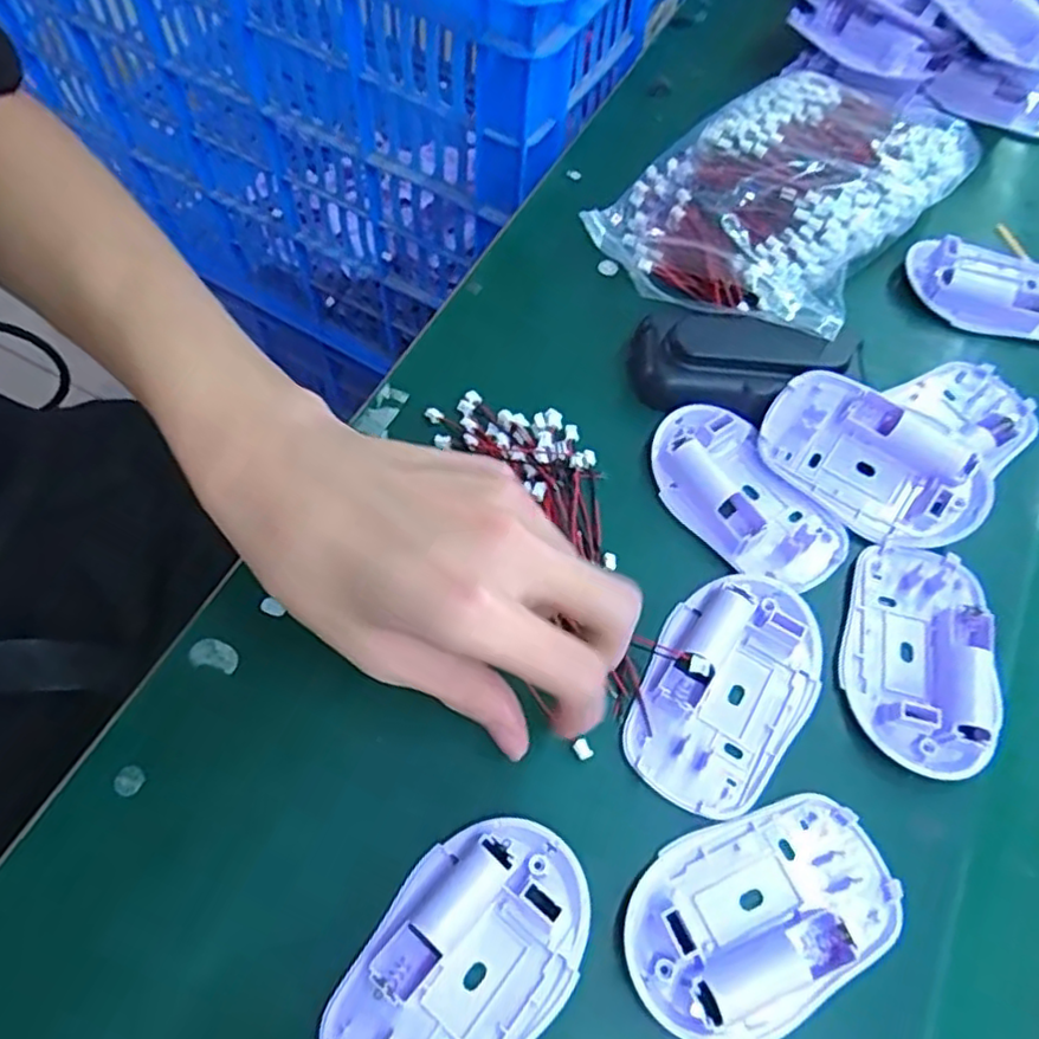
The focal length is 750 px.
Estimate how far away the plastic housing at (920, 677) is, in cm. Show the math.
Edges: (923, 549), (923, 777)
True span ≈ 9.0 cm
Span in pixels = 777 - 549 = 228 px
Depth = focal length · true span / span in pixels = 750 · 9.0 / 228 = 29.6 cm
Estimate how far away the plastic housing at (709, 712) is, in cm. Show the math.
Edges: (783, 584), (673, 804)
True span ≈ 9.6 cm
Span in pixels = √((783 - 673)² + (804 - 584)²) = 246 px
Depth = focal length · true span / span in pixels = 750 · 9.6 / 246 = 29.3 cm
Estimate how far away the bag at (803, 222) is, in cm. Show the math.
Edges: (581, 219), (977, 144)
True span ≈ 21.7 cm
Span in pixels = √((977 - 581)² + (219 - 144)²) = 403 px
Depth = focal length · true span / span in pixels = 750 · 21.7 / 403 = 40.4 cm
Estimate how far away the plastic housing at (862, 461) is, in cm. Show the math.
Edges: (776, 397), (975, 530)
True span ≈ 10.6 cm
Span in pixels = √((975 - 776)² + (530 - 397)²) = 239 px
Depth = focal length · true span / span in pixels = 750 · 10.6 / 239 = 33.3 cm
